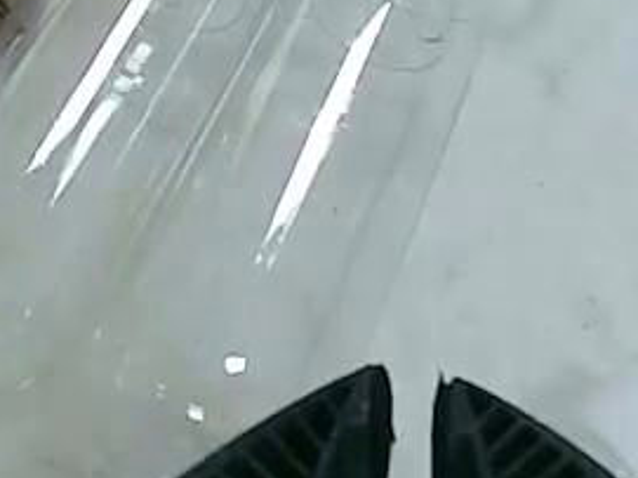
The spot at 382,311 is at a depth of 19 centimeters.
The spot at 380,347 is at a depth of 19 centimeters.
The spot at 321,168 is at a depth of 21 centimeters.
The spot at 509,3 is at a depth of 23 centimeters.
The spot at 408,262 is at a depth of 20 centimeters.
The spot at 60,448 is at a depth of 19 centimeters.
